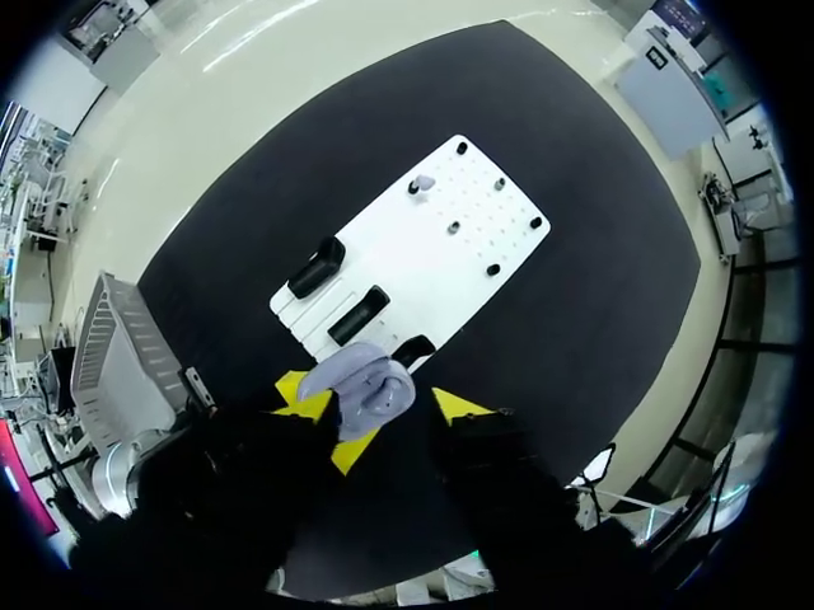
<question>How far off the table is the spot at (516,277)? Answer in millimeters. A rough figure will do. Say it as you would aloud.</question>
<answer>Zero millimetres.</answer>
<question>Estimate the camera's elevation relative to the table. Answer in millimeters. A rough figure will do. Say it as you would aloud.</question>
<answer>Two hundred seventy-one millimetres.</answer>
